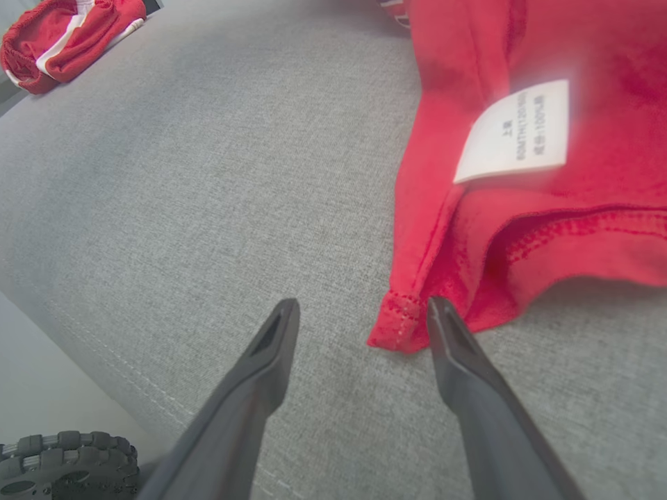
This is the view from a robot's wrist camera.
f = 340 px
Which has the larger depth value, point <212, 331> or point <517, 356>? point <212, 331>
So which is further, point <10, 151> or point <322, 164>? point <10, 151>
Estimate how far from the lens point <529, 149> is. roughly 8.8 centimeters
how far between point <529, 149> and point <10, 151> roughly 41.6 centimeters
Distance from point <322, 164> to point <538, 351>? roughly 11.1 centimeters
How far away from the viewer does point <538, 351> sit? roughly 8.5 centimeters
Depth reading at point <613, 426>? roughly 7.1 centimeters
distance from point <212, 331> to point <613, 426>? roughly 12.9 centimeters
